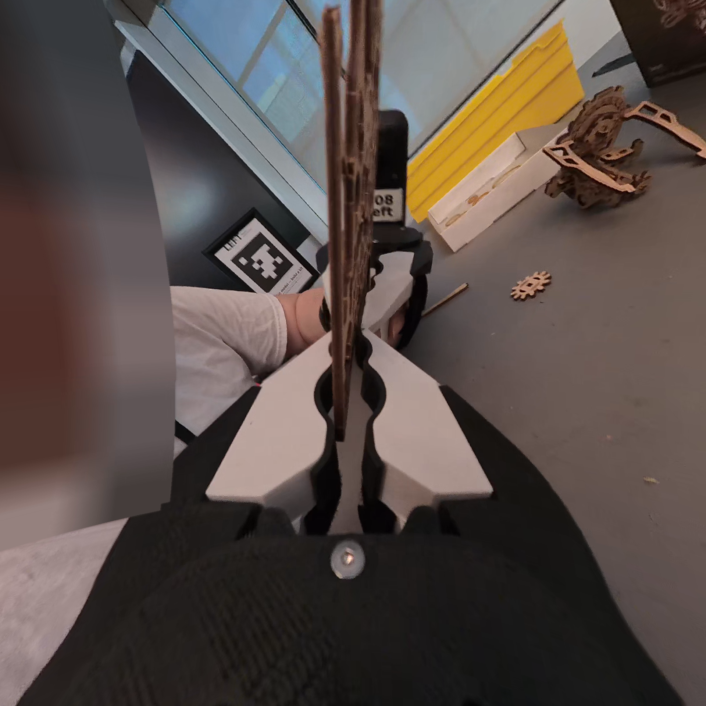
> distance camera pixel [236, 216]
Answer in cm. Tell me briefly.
It's 151.1 cm away.
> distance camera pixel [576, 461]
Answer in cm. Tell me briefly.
It's 13.3 cm away.
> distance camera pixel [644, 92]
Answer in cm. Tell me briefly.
It's 31.9 cm away.
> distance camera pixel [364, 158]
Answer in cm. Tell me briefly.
It's 9.4 cm away.
